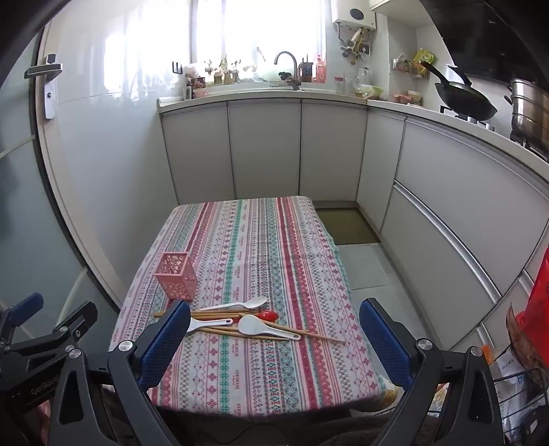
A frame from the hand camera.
<question>Which sits in front relative to the camera, the point at [195, 372] or the point at [389, 341]? Use a full sentence.</question>
<answer>Weighing the point at [195, 372] against the point at [389, 341] for camera distance, the nearer is the point at [389, 341].</answer>
<question>Which sits in front relative to the camera, the point at [209, 266] or the point at [362, 189]? Use a full sentence.</question>
<answer>Weighing the point at [209, 266] against the point at [362, 189] for camera distance, the nearer is the point at [209, 266].</answer>
<question>For this image, determine the depth of the point at [232, 74]. Use a full sentence.</question>
<answer>Measured from the camera, the point at [232, 74] is 1.27 meters away.</answer>
<question>Tell me how far into the scene the point at [326, 70] sits, measured from the camera. Use a full sentence.</question>
<answer>The photo places the point at [326, 70] at a depth of 1.24 meters.</answer>
<question>what depth is the point at [190, 200] at
Use a full sentence.</question>
<answer>The point at [190, 200] has a depth from the camera of 1.31 meters.</answer>
